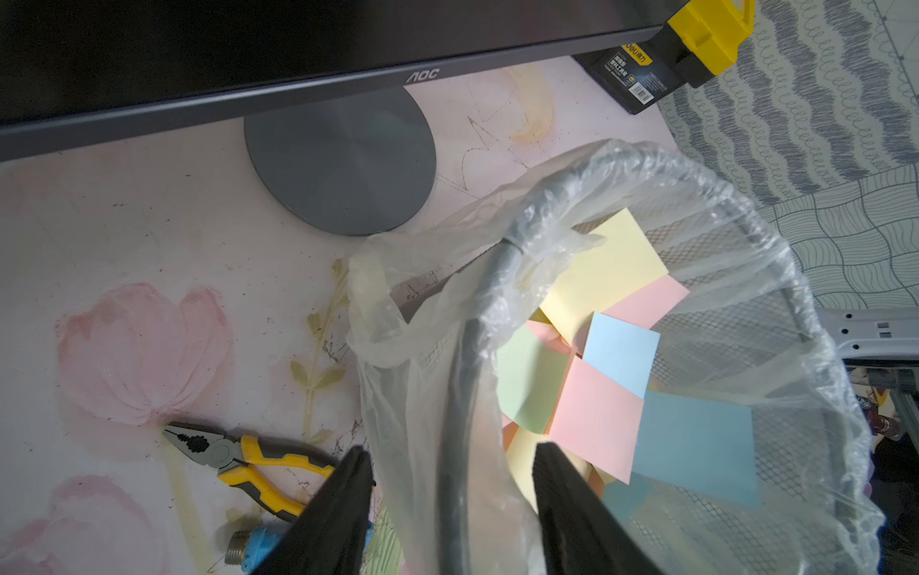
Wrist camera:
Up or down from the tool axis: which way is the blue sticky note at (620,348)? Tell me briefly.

Move down.

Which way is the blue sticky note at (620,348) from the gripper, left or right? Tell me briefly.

From what I can see, right.

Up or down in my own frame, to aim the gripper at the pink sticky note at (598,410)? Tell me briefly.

It's down.

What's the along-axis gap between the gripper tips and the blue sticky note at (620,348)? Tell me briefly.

Roughly 10.2 cm ahead of the tips.

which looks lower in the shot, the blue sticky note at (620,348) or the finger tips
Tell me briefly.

In the shot, the finger tips appear lower than the blue sticky note at (620,348).

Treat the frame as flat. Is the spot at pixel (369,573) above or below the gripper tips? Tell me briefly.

In the frame, the spot at pixel (369,573) is below the gripper tips.

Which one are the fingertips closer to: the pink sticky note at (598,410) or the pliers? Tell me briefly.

It would be the pink sticky note.

